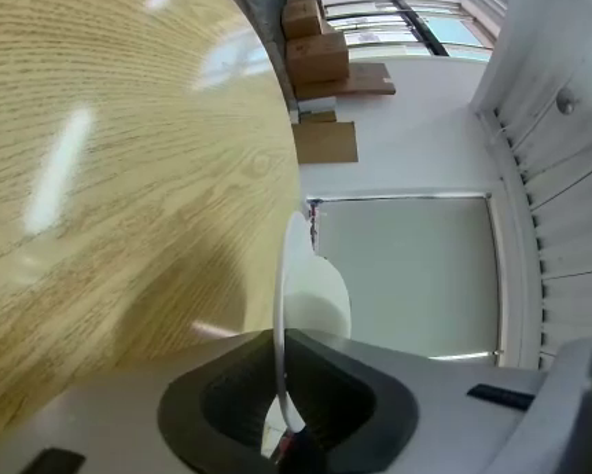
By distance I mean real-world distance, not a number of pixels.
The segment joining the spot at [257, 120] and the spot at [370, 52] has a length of 429.7 cm.
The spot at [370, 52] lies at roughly 284.4 cm from the camera.
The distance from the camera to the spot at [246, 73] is 19.5 cm.
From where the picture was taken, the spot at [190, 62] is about 10.9 cm away.
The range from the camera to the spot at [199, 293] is 14.2 cm.
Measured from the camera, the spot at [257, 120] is 23.6 cm away.
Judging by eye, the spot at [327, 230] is 221.5 cm from the camera.
